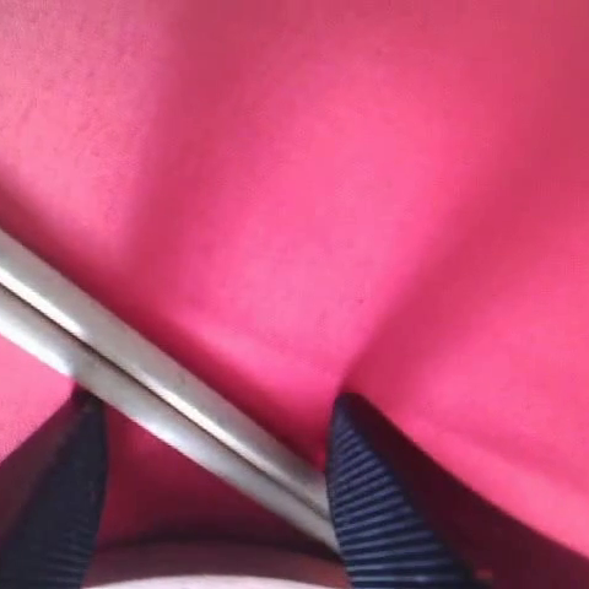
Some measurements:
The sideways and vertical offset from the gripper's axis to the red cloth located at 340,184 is 1 inch to the right and 2 inches up.
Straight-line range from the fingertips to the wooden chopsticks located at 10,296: 2 inches.
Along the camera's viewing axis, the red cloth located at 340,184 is 4 inches out.
